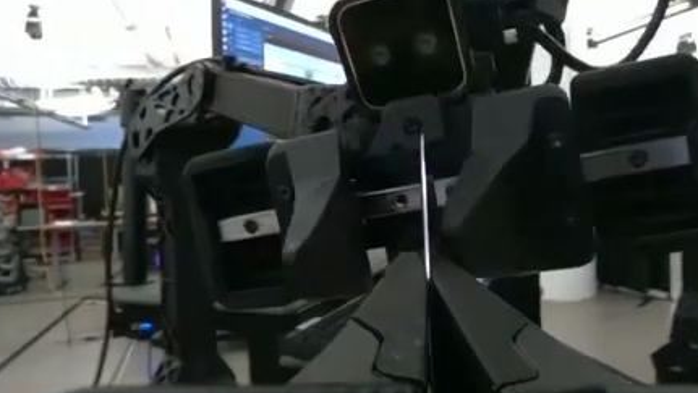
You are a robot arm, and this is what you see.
**Check: point (67,361) nearer than 2.5 meters to camera? Reply YES or NO.**
NO.

**Check: point (73,256) nearer than 3 meters to camera? Reply YES or NO.**
NO.

**Check: point (17,277) nearer than 3 meters to camera? Reply YES or NO.**
NO.

**Check: point (5,160) nearer than 9 meters to camera? Reply YES or NO.**
YES.

**Check: point (10,0) nearer than 7.5 meters to camera? Reply YES or NO.**
YES.

**Check: point (583,321) nearer than 8.7 meters to camera? Reply YES or NO.**
YES.

